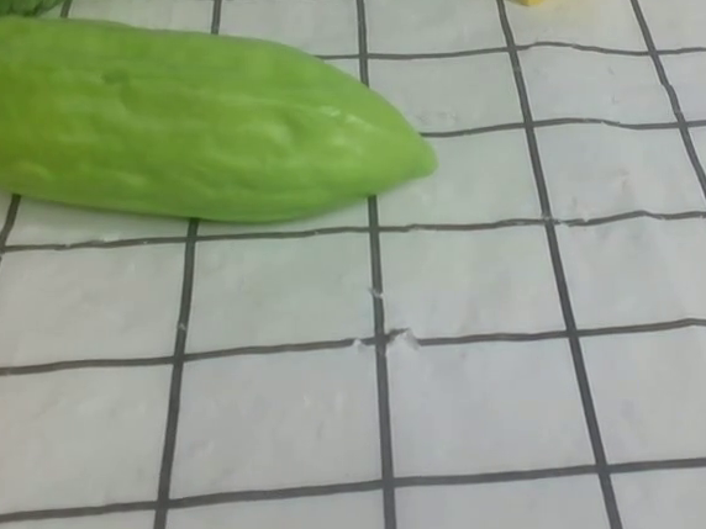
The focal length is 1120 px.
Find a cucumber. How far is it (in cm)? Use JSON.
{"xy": [110, 116], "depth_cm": 27.8}
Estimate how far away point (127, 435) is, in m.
0.252
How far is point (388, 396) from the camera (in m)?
0.263
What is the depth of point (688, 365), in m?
0.274
